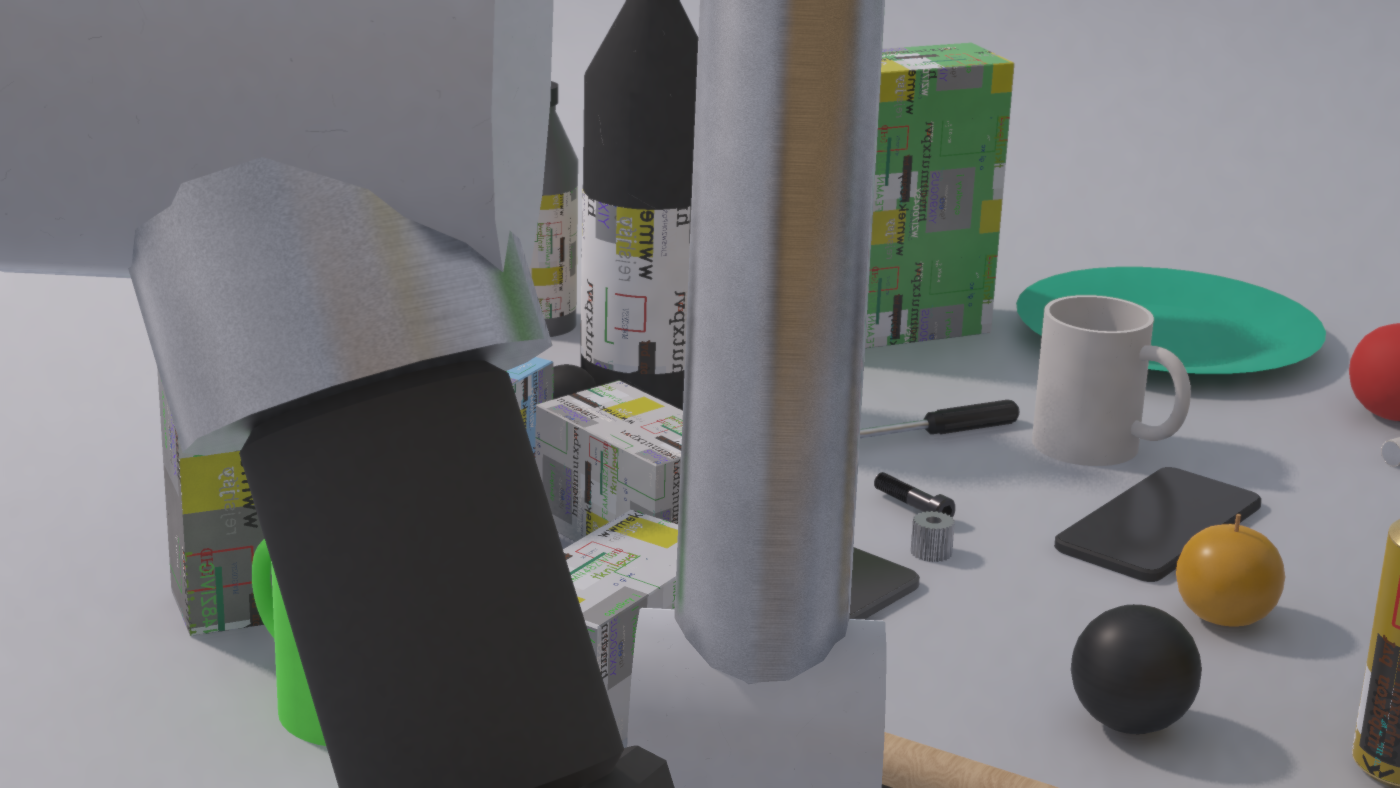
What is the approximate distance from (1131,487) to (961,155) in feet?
1.060

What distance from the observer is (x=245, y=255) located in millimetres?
383

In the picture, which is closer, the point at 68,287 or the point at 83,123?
the point at 83,123

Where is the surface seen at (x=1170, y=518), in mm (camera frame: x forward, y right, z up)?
(1398, 292, -77)

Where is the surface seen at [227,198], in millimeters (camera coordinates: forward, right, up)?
(384, -81, 33)

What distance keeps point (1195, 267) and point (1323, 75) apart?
73.1 centimetres

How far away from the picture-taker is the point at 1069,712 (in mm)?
1191

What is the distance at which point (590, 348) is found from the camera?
4.988 feet

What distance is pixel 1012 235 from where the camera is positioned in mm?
1937

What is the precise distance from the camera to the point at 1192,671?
3.758ft

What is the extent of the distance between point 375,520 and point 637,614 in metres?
0.748

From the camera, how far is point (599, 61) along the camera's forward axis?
57.26 inches

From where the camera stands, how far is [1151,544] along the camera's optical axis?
1.363 m

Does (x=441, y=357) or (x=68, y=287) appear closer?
(x=441, y=357)

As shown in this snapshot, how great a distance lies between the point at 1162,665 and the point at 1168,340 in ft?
1.982

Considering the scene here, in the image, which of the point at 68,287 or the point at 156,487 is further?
the point at 68,287

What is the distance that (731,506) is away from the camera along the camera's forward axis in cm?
86.0
